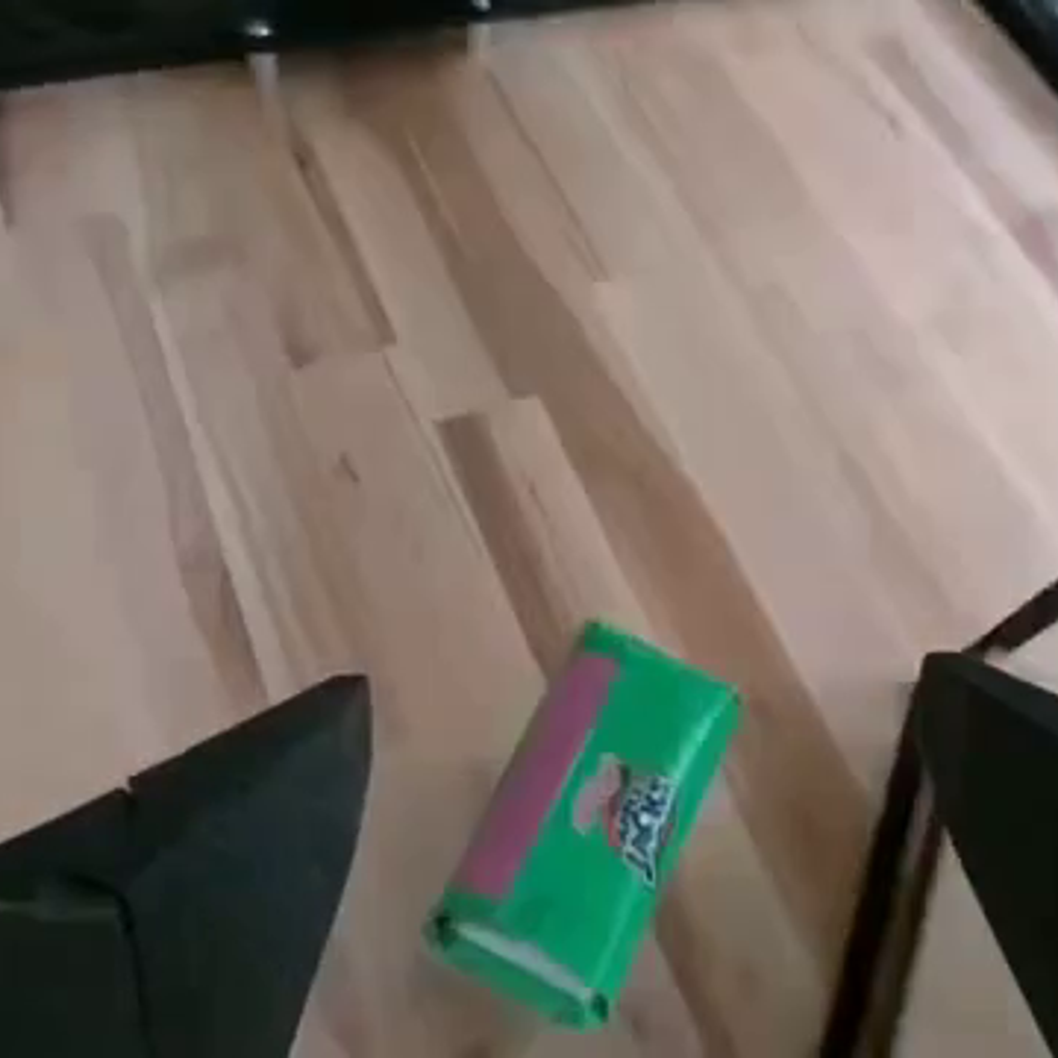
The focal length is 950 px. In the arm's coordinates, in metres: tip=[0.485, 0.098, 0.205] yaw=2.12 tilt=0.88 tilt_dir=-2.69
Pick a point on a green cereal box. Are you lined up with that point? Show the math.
Green cereal box: at (583, 818)
Spot straight below the gripper: (549, 862)
Gap right in the image ≈ 0.007 m
Gap up in the image ≈ 0.008 m
Image right, in the arm's axes = (cos(yaw), sin(yaw)) = (cos(2.12), sin(2.12)) = (-0.522, 0.853)
Image up, in the arm's axes = (-sin(yaw), cos(yaw)) = (-0.853, -0.522)
Move = gap right · image right + gap up · image up = 0.007 · (-0.522, 0.853) + 0.008 · (-0.853, -0.522) = (-0.010, 0.002) m
New position = tip + move = (0.485, 0.098) + (-0.010, 0.002) = (0.475, 0.100) m
Distance to move = √((-0.010)² + 0.002²) = 0.010 m
Lined up (within 0.02 m)? 0.010 < 0.02, so yes
